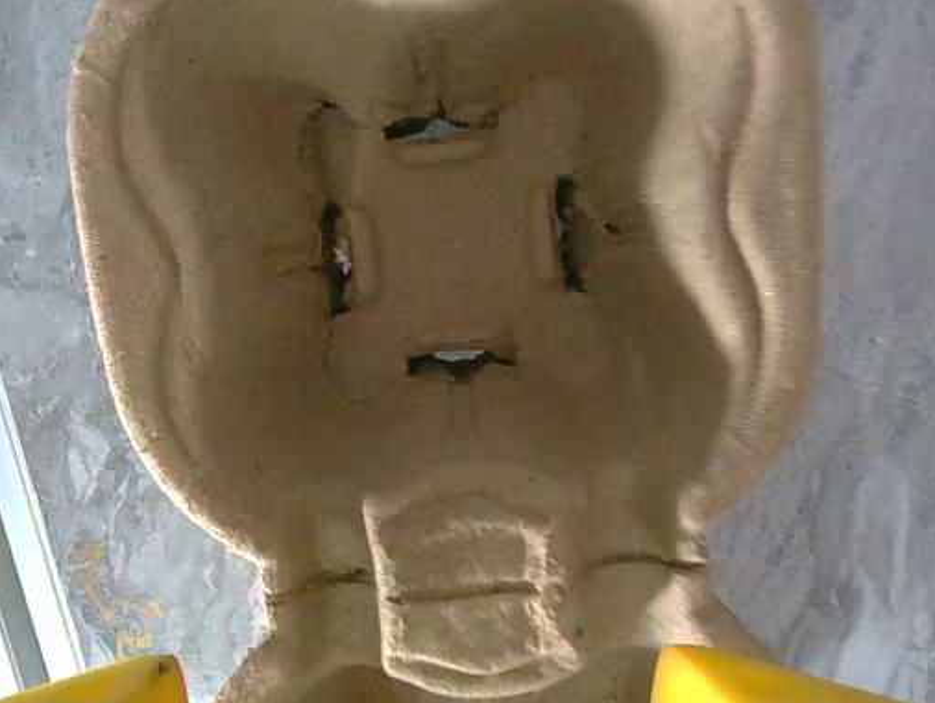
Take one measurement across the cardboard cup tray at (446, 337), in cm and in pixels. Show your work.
True size ≈ 10.3 cm
Edges: (119, 410), (799, 410)
Size in pixels = 799 − 119 = 680 px
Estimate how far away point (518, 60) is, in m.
0.127
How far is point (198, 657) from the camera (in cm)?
19.1
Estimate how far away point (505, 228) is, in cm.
14.8
